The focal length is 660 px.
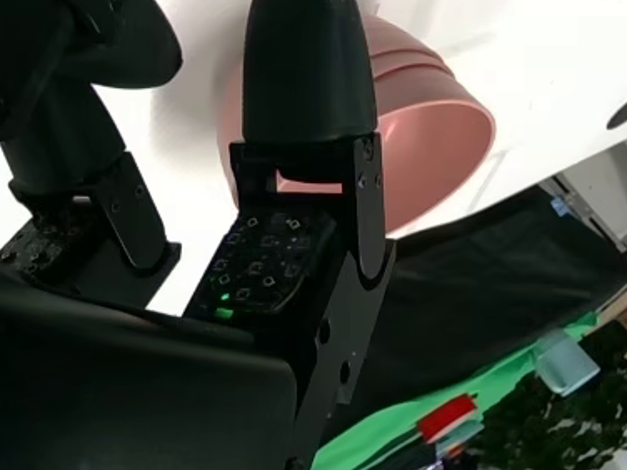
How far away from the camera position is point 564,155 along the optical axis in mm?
731

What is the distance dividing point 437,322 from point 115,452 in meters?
0.916

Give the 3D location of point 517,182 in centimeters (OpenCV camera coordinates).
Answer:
(22.2, -5.7, 71.3)

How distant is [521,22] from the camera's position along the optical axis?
43.5cm

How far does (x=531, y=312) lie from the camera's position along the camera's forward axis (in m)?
1.018

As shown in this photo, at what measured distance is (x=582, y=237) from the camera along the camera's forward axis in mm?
1105

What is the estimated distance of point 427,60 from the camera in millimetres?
284

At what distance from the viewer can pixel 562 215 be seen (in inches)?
43.48

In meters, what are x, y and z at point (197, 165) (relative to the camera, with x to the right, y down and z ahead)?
(-0.063, -0.038, 0.358)

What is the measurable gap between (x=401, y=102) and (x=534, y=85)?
317 millimetres

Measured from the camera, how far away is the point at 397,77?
271 millimetres

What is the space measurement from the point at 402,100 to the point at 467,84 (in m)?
0.222

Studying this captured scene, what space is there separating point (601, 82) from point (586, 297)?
0.548 metres

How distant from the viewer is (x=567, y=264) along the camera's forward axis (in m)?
1.078

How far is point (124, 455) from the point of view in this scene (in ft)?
0.228

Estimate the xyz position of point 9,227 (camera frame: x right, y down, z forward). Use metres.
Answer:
(-0.143, -0.004, 0.308)

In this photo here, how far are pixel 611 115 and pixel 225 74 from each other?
552 mm

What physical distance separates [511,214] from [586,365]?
0.267 metres
